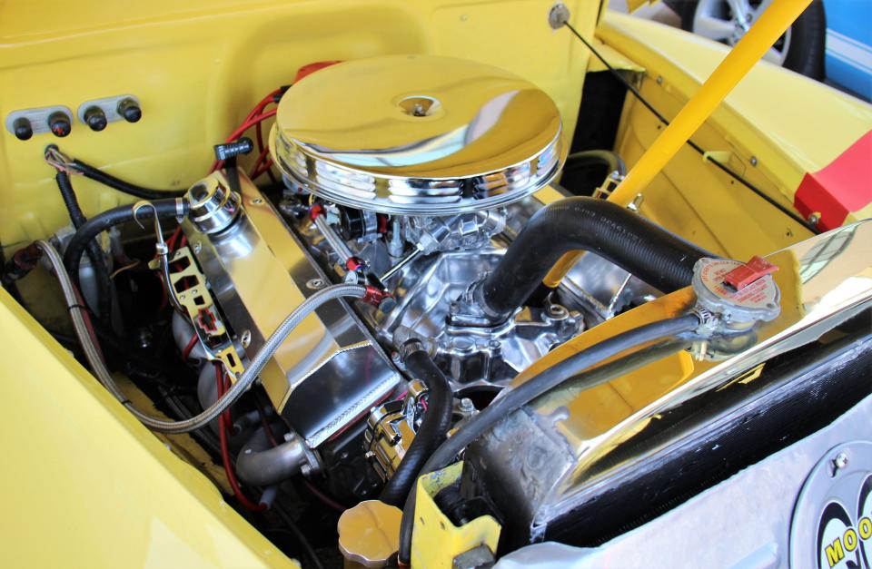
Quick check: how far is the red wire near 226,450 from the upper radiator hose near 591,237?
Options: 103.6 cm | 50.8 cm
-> 50.8 cm
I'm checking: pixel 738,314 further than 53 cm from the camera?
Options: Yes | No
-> Yes
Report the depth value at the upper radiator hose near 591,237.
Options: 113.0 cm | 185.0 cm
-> 113.0 cm
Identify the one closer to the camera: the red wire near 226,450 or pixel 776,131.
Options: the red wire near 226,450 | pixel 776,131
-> the red wire near 226,450
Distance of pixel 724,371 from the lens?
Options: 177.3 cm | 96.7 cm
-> 96.7 cm
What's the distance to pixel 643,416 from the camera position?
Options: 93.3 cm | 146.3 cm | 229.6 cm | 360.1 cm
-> 93.3 cm
